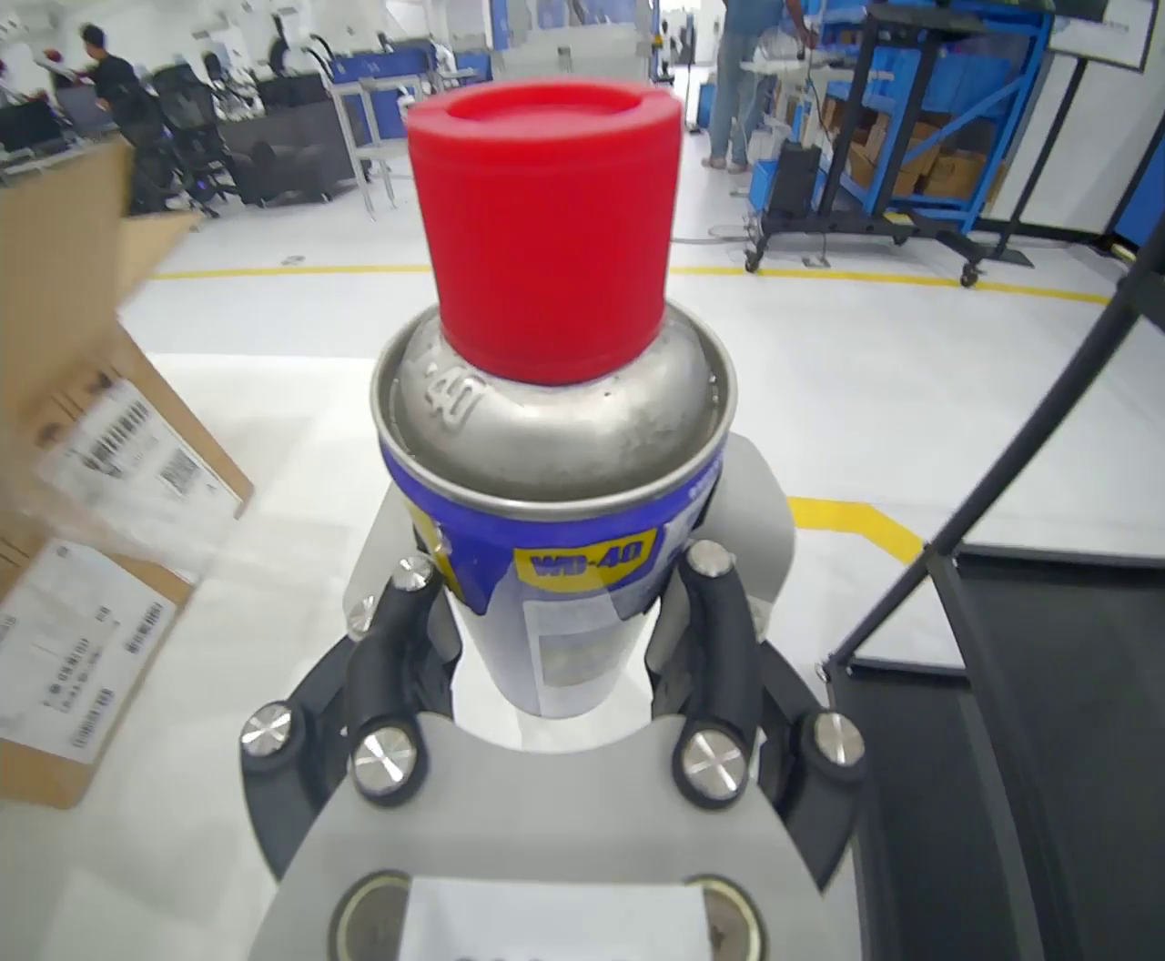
<question>Photographed from the same distance, which would take up fewer pixels in the image, the cardboard box at (957, 171) or the red plastic cap at (543, 185)?</question>
<answer>The red plastic cap</answer>
<question>If a gripper is opened to exactly fit the red plastic cap at (543, 185) and then used on the cardboard box at (957, 171), would the opening be too narrow or too wide?</question>
<answer>Too narrow</answer>
<question>If you kept only the pixel columns with index below width / 2, would the cardboard box at (957, 171) still be visible?</question>
<answer>No</answer>
